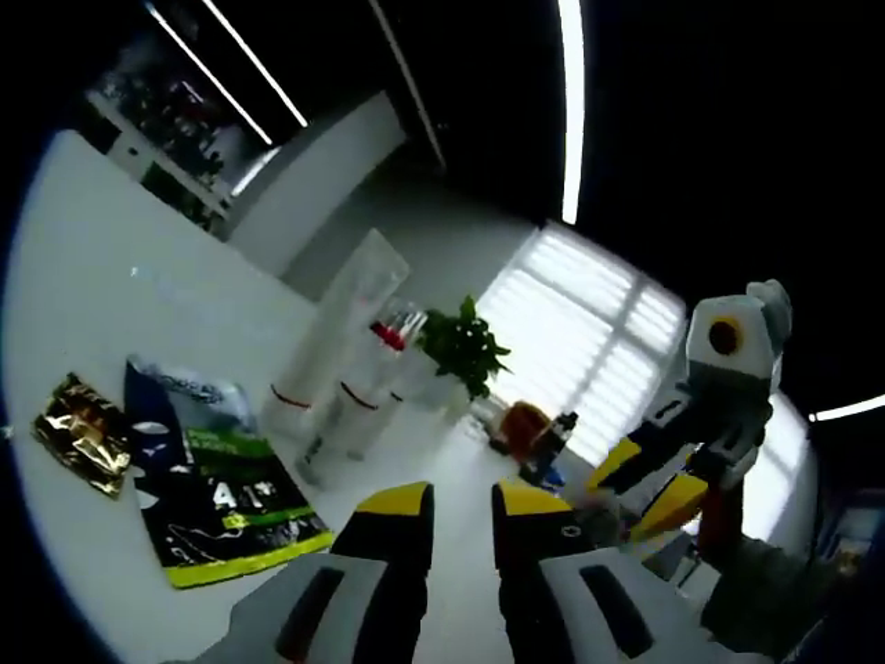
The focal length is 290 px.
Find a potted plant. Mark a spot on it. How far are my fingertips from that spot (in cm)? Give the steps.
Where the fingertips would meet: pixel (451, 461), depth ≈ 12.4 cm
Potted plant: pixel (459, 342), depth ≈ 96.9 cm
Ahead = object depth − fingertip depth = 96.9 − 12.4 = 84.5 cm
Right of the fingertips ≈ 1.2 cm
Down from the fingertips ≈ -7.2 cm
Straight-line distance = √(ahead² + right² + down²) = √(84.5² + 1.2² + (-7.2)²) = 84.8 cm
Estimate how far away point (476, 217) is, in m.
2.79
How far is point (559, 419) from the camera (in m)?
0.82
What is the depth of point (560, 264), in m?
2.52
